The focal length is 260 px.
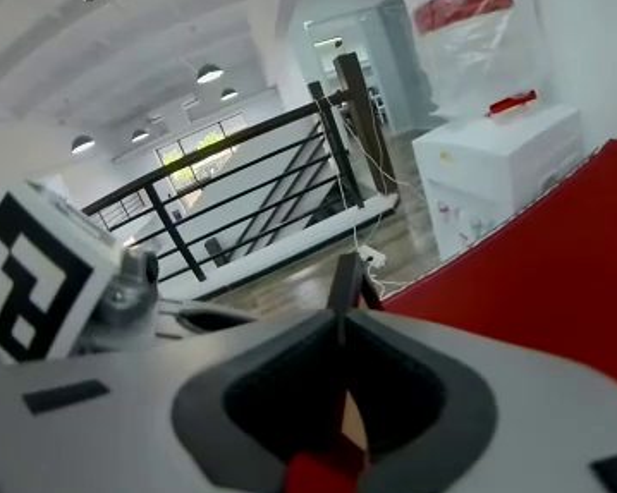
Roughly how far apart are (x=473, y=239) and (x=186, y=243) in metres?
2.16

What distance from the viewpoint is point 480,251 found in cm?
31.2

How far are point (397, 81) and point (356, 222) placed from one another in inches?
147.28

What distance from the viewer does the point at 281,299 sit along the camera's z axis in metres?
1.77

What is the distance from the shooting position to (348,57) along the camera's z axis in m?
1.55

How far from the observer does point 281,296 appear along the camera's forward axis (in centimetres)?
180.7

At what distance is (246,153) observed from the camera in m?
2.20

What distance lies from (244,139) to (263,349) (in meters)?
1.85

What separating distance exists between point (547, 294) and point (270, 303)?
66.25 inches

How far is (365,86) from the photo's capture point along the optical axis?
1660 millimetres

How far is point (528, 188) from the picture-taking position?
35.8 centimetres

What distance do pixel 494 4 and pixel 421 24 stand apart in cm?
14.7

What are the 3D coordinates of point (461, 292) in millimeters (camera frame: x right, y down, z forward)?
(178, 62, 282)

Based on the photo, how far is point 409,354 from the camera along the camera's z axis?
0.245ft

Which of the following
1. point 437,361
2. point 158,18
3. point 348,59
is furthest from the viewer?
point 158,18

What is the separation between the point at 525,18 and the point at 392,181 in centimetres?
183.2

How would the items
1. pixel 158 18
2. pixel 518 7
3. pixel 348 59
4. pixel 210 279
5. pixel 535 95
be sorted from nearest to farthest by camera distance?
pixel 518 7 → pixel 535 95 → pixel 348 59 → pixel 210 279 → pixel 158 18

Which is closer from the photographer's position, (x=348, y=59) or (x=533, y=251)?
(x=533, y=251)

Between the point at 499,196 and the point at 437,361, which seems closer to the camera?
the point at 437,361

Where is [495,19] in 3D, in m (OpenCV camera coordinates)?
(0.313, -0.363, 0.256)

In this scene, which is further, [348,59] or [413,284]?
[348,59]

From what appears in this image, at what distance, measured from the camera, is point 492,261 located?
29.0 centimetres

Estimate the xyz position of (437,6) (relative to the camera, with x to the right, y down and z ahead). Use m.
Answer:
(0.225, -0.416, 0.296)
